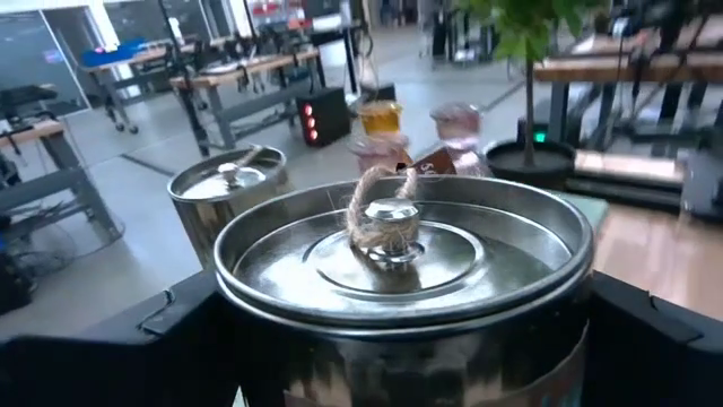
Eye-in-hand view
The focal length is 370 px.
Would lining up on the silver tin @ (219, 188) mean heading right? Answer: No
Given the gripper's current pointing direction, how far ahead of the fingertips is the silver tin @ (219, 188)? Answer: Roughly 5.4 inches
